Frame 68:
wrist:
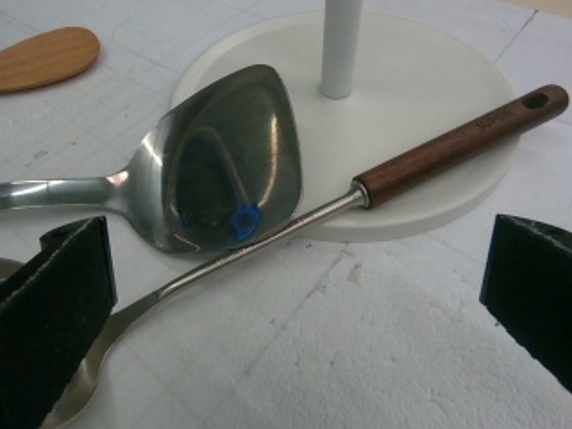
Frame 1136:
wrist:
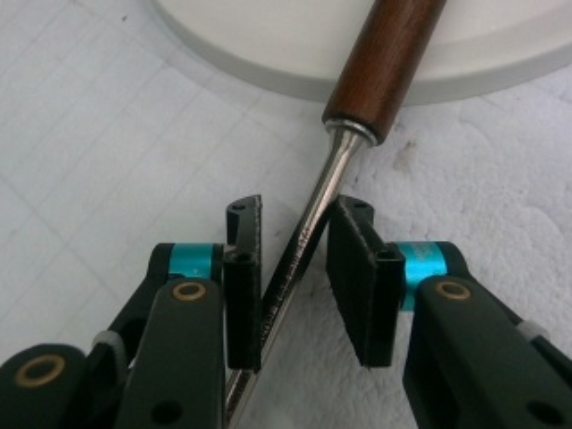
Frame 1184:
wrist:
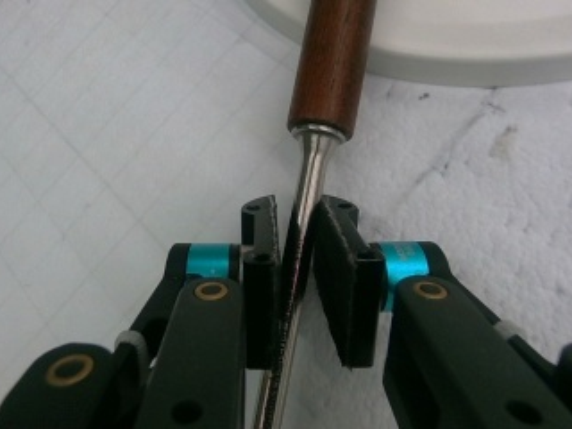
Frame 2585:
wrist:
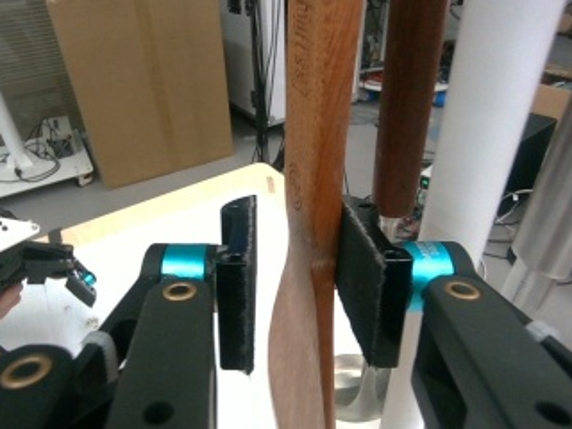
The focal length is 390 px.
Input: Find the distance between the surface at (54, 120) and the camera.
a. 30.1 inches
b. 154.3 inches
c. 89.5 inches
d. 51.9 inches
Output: c. 89.5 inches
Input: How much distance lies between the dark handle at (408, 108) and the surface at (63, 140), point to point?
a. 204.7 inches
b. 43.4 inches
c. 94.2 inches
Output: c. 94.2 inches
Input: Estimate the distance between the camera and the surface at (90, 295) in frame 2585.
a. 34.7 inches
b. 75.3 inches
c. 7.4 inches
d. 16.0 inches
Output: d. 16.0 inches
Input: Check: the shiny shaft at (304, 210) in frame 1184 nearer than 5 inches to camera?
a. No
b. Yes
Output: b. Yes
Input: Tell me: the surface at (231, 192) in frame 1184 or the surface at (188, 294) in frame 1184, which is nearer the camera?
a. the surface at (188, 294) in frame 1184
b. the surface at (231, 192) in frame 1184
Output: a. the surface at (188, 294) in frame 1184
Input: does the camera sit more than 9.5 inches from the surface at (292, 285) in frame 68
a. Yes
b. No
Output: b. No
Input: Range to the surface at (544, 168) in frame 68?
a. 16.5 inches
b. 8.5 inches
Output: b. 8.5 inches
